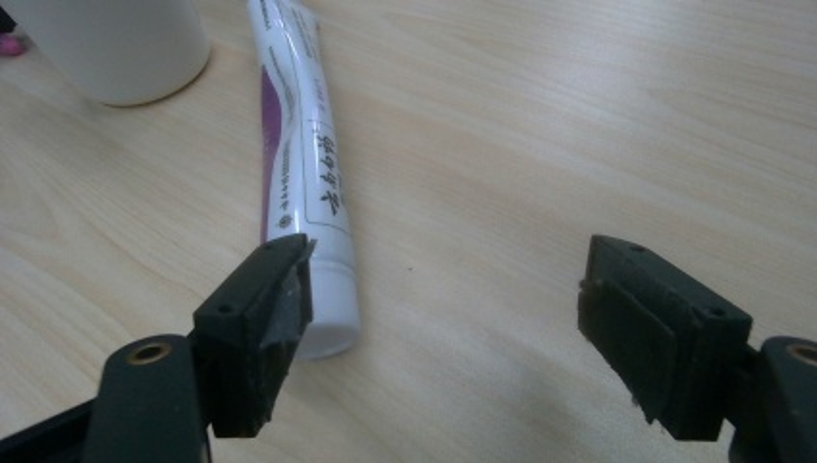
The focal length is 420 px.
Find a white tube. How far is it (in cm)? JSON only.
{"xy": [305, 209], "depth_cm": 12.6}
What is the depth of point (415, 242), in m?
0.155
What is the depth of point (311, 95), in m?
0.157
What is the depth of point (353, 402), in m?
0.125
